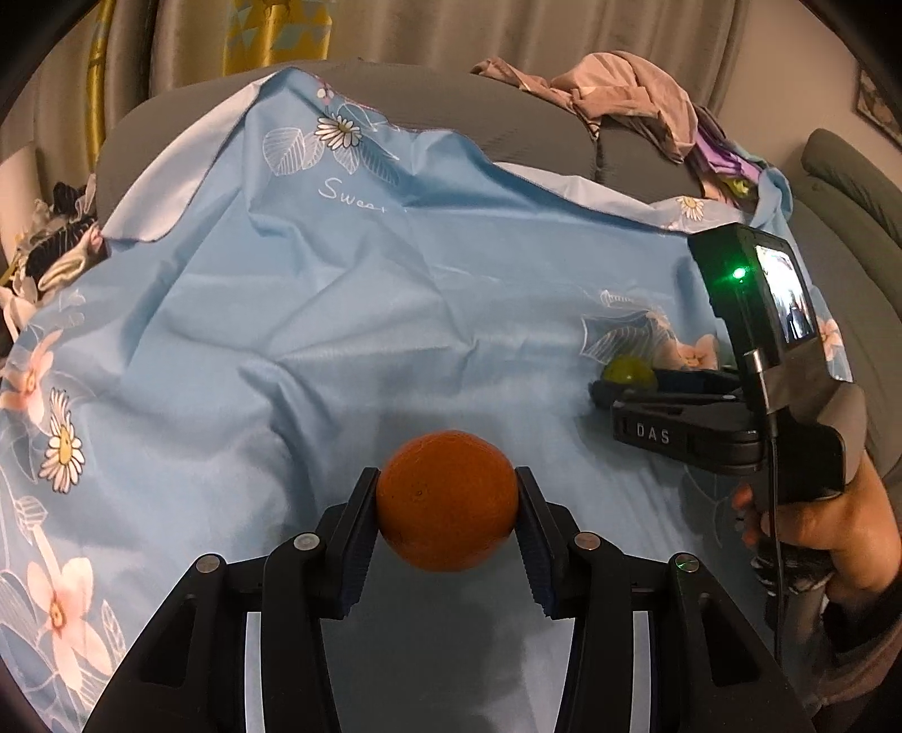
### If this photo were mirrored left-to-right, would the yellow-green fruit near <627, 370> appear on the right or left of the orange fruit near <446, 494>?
left

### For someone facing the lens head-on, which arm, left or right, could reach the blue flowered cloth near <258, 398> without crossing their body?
right

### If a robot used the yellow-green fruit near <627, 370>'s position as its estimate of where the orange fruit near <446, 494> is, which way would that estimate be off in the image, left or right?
right

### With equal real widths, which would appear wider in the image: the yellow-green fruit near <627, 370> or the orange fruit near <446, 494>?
the orange fruit

